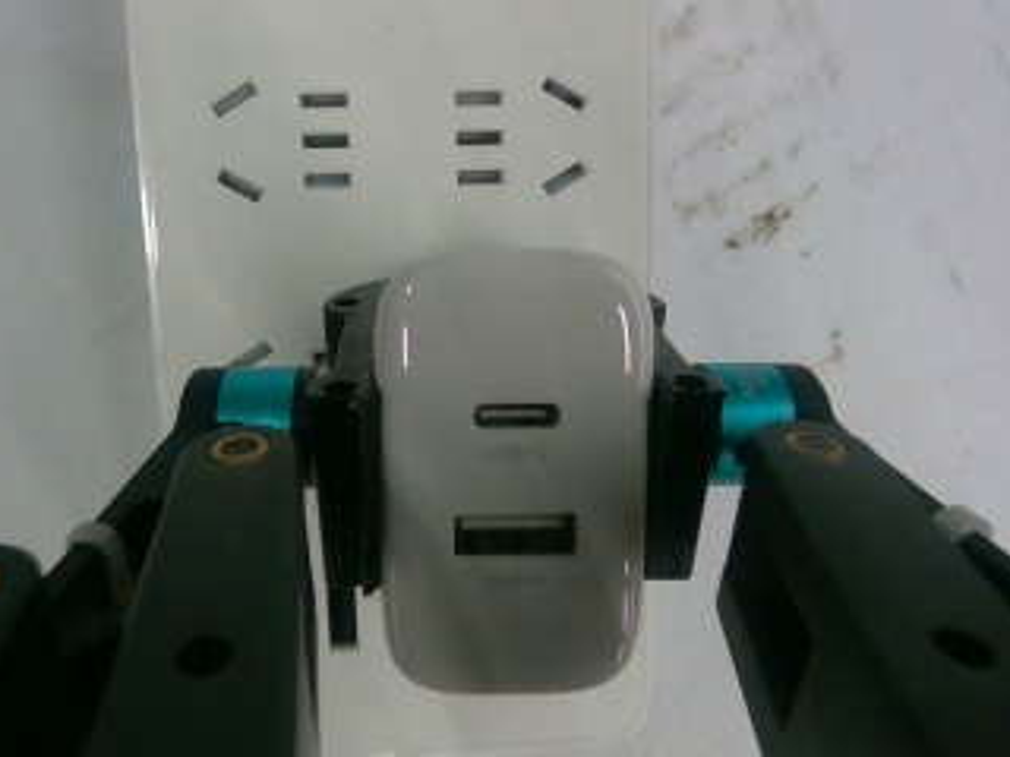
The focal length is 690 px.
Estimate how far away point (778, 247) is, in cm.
14.9
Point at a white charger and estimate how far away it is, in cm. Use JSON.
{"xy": [512, 348], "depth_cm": 8.4}
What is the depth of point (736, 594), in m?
0.08
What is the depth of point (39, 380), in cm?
14.4
